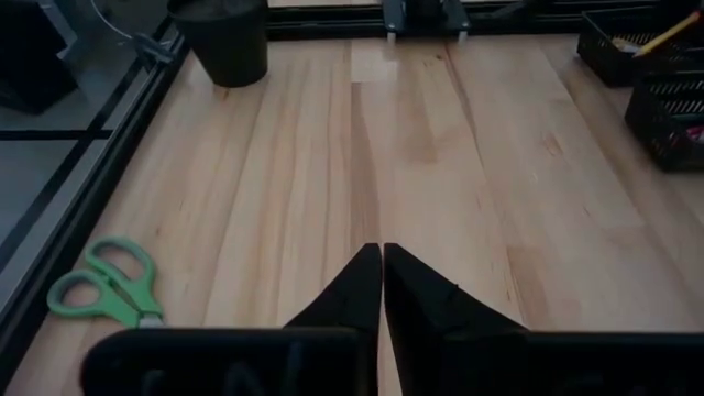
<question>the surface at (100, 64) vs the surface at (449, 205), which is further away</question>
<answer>The surface at (100, 64).</answer>
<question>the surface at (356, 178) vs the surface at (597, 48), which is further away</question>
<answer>The surface at (597, 48).</answer>
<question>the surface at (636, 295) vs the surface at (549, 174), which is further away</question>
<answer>The surface at (549, 174).</answer>
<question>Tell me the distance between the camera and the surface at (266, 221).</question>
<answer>34.1 centimeters.</answer>
